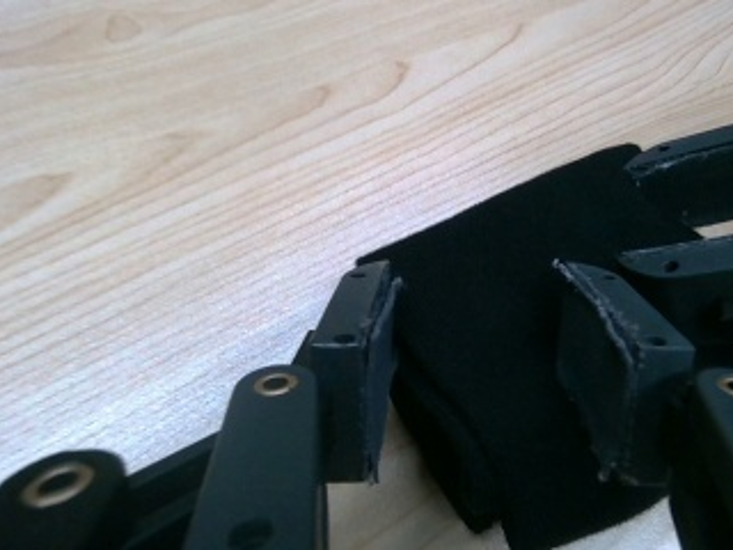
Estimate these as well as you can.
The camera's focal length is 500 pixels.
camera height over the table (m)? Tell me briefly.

It's 0.115 meters up.

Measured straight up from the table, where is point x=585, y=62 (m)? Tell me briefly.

It's 0.000 meters up.

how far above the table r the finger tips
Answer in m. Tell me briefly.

The tips are 0.018 meters up.

